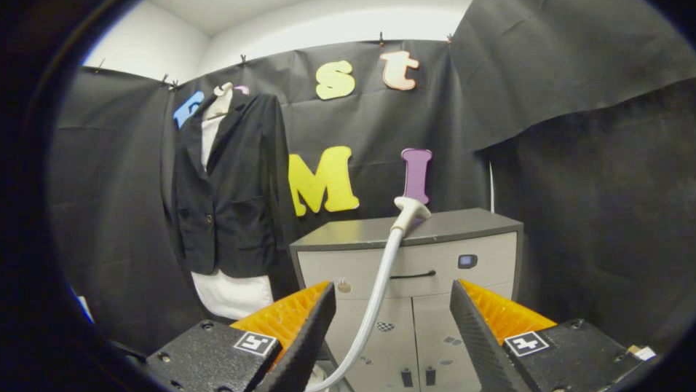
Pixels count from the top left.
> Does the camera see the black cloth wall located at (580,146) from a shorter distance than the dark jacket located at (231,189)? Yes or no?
Yes.
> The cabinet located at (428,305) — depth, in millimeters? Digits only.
476
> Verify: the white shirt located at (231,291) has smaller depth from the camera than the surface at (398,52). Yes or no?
Yes.
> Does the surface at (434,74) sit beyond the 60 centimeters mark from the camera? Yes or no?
Yes.
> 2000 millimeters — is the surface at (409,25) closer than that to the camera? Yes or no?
Yes.
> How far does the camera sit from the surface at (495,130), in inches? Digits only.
27.6
